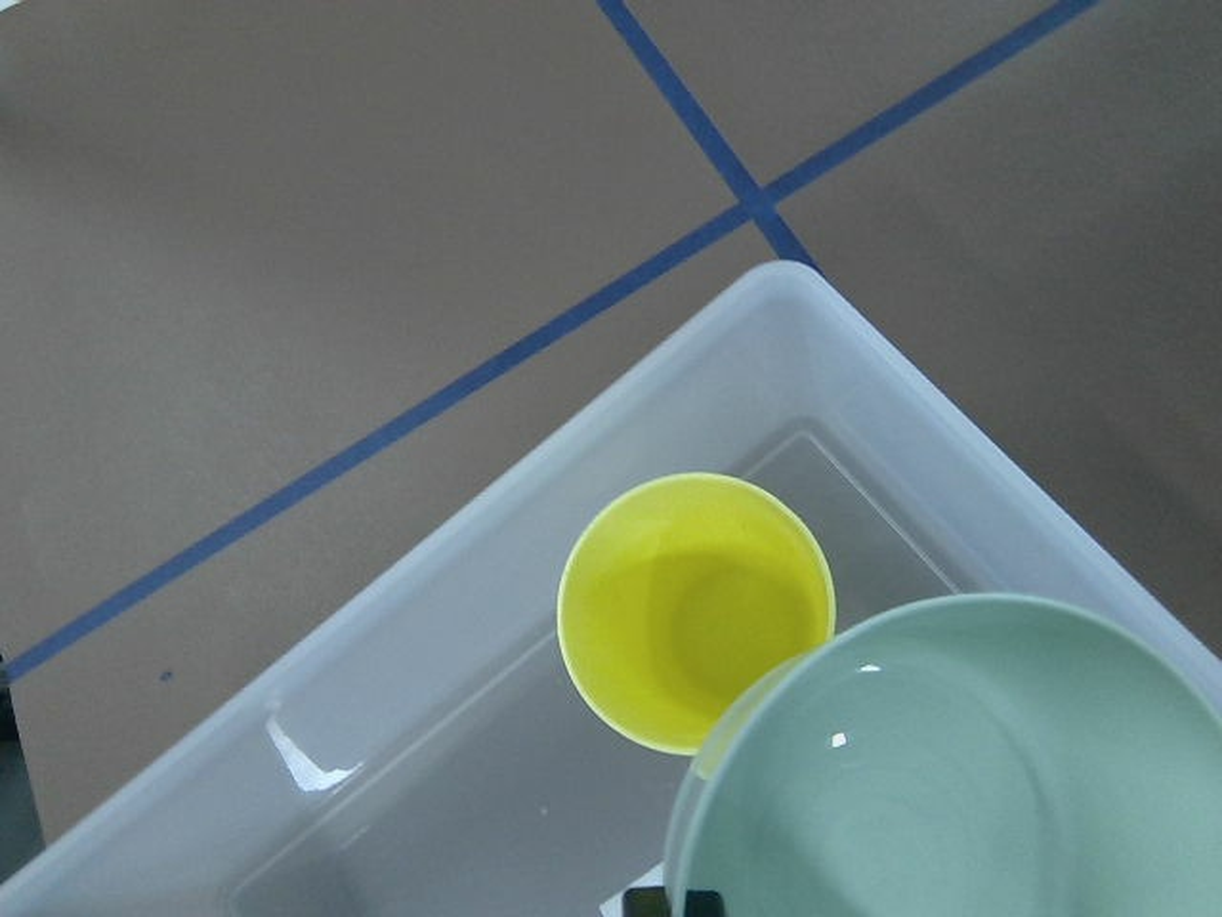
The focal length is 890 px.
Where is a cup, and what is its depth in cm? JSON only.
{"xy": [697, 581], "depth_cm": 31.7}
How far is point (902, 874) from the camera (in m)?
0.214
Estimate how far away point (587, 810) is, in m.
0.317
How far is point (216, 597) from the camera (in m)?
0.386
